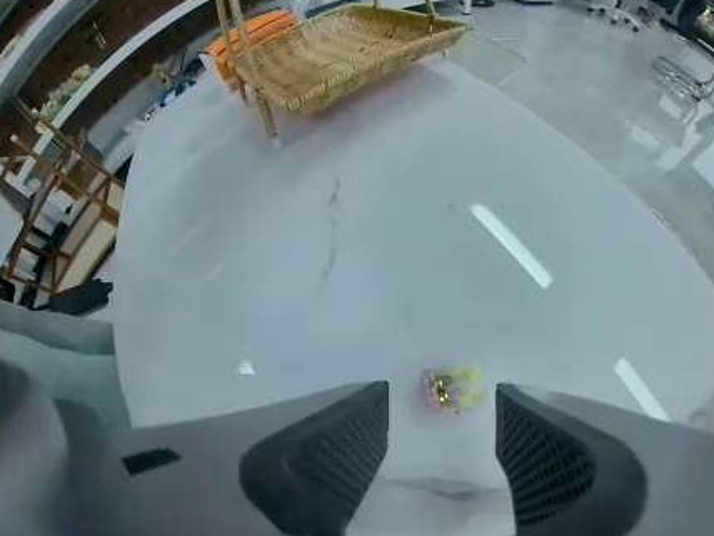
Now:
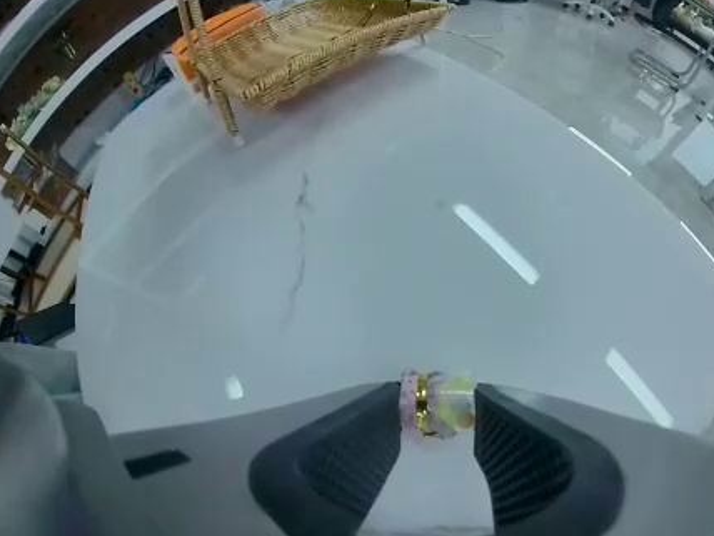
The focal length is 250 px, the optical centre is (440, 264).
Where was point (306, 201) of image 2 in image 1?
[338, 201]
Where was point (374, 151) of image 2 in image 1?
[401, 158]
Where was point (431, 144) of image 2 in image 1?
[453, 154]
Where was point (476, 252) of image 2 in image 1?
[491, 256]
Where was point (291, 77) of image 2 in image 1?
[326, 92]
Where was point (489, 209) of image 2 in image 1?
[505, 217]
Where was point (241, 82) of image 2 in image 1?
[278, 89]
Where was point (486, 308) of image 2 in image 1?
[498, 306]
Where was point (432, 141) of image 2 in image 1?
[455, 151]
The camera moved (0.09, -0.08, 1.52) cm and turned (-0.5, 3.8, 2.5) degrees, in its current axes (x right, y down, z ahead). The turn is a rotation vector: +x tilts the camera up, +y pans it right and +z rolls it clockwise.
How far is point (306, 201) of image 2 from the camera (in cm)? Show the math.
Same point in image 1: (338, 201)
Lens distortion: too large to triangulate
Depth ≈ 16.0 cm
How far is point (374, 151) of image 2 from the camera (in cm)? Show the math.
Same point in image 1: (401, 158)
Lens distortion: too large to triangulate
Depth ≈ 17.8 cm
